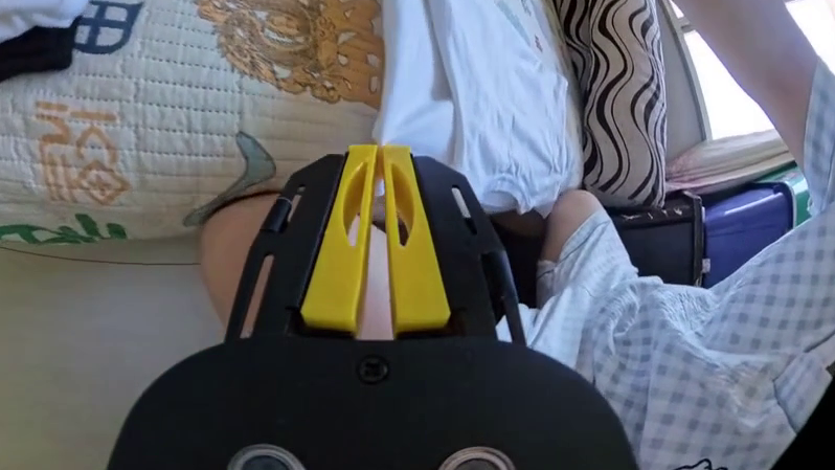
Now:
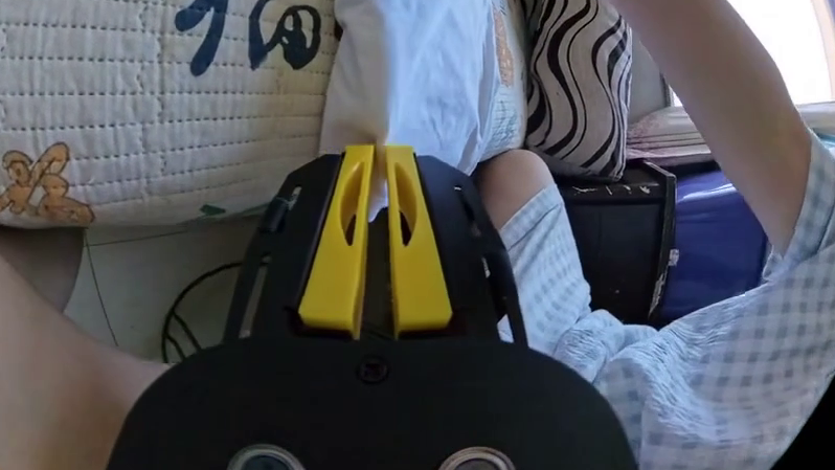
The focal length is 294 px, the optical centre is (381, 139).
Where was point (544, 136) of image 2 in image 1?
[597, 177]
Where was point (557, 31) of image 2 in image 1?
[603, 92]
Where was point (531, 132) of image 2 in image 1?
[587, 174]
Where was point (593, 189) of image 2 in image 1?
[638, 216]
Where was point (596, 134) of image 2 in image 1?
[638, 171]
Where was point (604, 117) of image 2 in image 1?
[643, 157]
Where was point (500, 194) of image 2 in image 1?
[562, 221]
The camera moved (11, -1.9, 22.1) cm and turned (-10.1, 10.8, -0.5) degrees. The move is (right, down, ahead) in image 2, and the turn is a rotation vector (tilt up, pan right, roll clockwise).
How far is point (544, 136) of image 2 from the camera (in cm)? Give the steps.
In image 1: (597, 177)
Lens distortion: too large to triangulate
Depth: about 64.3 cm
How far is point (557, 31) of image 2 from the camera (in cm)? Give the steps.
In image 1: (603, 92)
Lens distortion: too large to triangulate
Depth: about 64.9 cm
